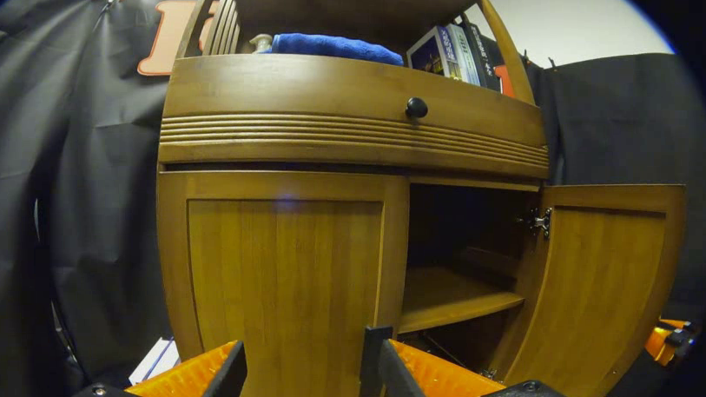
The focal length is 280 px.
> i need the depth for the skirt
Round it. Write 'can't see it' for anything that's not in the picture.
can't see it
> At which pixel can you see the round black knob, and how far away, in centimeters? Write 'can't see it' for anything that's not in the picture.
x=417, y=109, 29 cm
> Compute the depth of the folded blue towel in camera coordinates. Round it. Write 'can't see it' for anything that's not in the picture.
The distance between the lens and the folded blue towel is 30 cm.
> Locate a wooden shoe cabinet and estimate the distance from the camera (centimeters). Write 'can't see it' for anything that's not in the picture.
x=348, y=127, 28 cm
> Compute the depth of the inner shelf in camera coordinates. Round it. Write 'can't see it' for anything that's not in the picture.
The inner shelf is at a depth of 38 cm.
